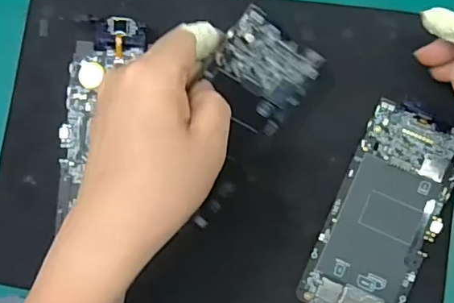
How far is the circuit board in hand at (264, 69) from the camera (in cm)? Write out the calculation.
Endpoints: (297, 42), (235, 122)
Real size ~ 6.4 cm
Apparent size = sqrt((297 - 235)**2 + (122 - 42)**2) = 101 px
Focal length ~ 520 px
Depth = focal length * real size / apparent size = 520 * 6.4 / 101 = 33.0 cm
